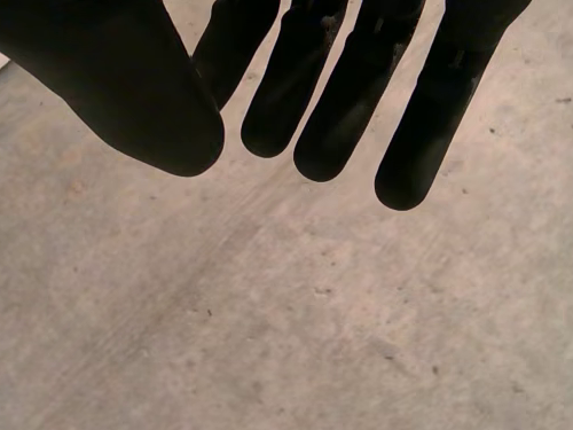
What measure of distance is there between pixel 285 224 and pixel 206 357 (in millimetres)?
235

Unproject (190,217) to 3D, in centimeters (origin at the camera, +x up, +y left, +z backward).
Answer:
(-0.3, 15.8, -74.0)

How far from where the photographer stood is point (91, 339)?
0.691 metres

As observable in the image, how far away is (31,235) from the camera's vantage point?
29.40 inches

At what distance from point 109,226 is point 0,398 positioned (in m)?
0.304

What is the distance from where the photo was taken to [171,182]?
75.8 centimetres

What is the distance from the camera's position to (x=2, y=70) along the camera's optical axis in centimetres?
84.8

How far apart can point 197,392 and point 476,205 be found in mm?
509

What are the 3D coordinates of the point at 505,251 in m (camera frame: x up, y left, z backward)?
(-0.054, -0.329, -0.699)

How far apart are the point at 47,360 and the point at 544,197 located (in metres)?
0.812

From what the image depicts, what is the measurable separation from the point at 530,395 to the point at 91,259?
679 mm

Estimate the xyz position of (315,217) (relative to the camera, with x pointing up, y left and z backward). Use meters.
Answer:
(-0.003, -0.046, -0.728)

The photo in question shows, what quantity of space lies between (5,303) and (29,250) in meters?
0.091

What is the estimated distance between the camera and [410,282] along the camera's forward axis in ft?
2.267

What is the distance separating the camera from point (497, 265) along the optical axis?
2.272 ft

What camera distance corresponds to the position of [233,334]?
682 mm

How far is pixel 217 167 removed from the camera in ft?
2.501

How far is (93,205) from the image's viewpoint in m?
0.756
